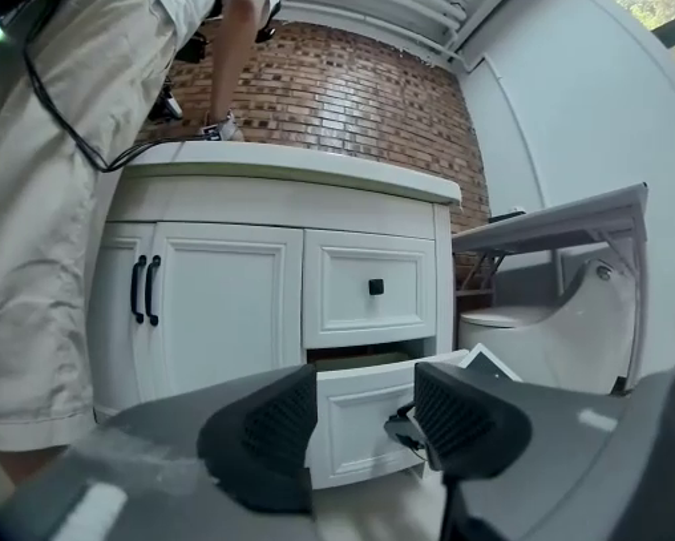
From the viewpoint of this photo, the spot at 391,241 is 39.6 centimetres away.
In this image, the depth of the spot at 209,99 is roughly 71.2 centimetres.
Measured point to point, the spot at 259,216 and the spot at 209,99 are 96.4 centimetres apart.
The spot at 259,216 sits 34.6 centimetres from the camera.
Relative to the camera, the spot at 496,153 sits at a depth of 89.1 centimetres.
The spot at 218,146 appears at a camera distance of 29.6 centimetres.
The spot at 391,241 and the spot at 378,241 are 3.0 centimetres apart.
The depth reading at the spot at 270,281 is 34.6 centimetres.
